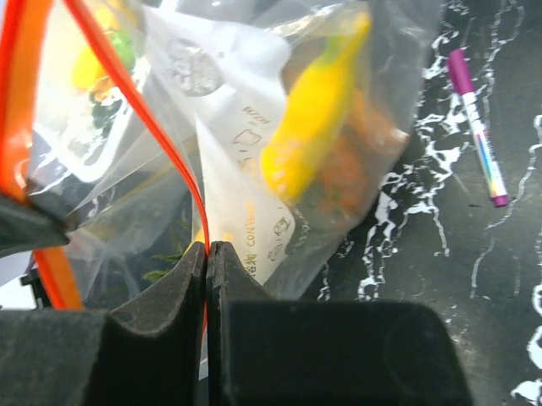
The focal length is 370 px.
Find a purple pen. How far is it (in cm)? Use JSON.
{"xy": [459, 72], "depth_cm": 31.8}
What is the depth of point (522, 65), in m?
0.30
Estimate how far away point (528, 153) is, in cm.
29.2
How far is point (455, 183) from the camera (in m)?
0.32
